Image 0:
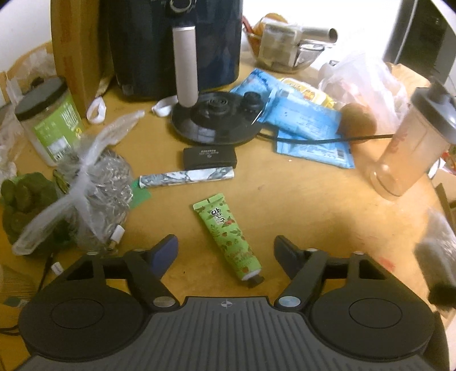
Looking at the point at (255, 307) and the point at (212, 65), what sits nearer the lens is the point at (255, 307).
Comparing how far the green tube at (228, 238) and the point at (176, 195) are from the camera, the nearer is the green tube at (228, 238).
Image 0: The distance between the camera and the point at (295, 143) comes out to 254 mm.
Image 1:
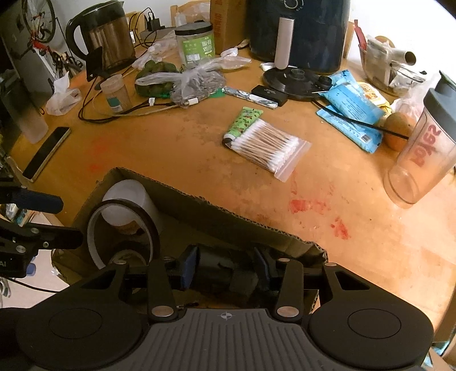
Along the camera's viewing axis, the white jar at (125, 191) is 196 mm out.
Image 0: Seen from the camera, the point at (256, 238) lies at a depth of 187 mm.
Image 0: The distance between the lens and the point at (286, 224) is 198 mm.
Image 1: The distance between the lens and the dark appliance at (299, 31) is 353 mm.
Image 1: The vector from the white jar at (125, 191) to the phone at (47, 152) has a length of 340 mm.
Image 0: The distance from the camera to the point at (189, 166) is 215 mm.
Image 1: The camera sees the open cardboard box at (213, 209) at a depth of 179 mm.
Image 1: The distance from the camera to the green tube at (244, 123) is 313 mm.
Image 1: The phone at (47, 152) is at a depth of 334 mm.
